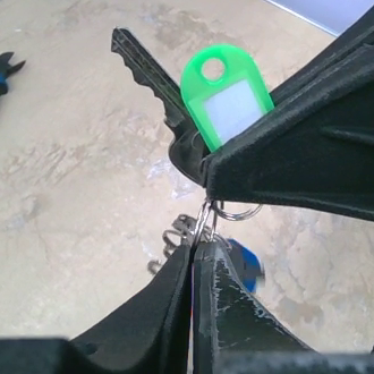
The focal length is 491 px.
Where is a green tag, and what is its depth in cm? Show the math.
Location: (227, 100)
Opposite edges: (201, 49), (244, 129)
Size in the image = sqrt((244 - 201)^2 + (129 - 49)^2) = 91 px
Physical size: about 2.5 cm
Depth = focal length * physical size / size in the image = 491 * 2.5 / 91 = 13.5 cm
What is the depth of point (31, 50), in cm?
61.9
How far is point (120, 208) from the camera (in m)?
0.512
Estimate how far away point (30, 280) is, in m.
0.456
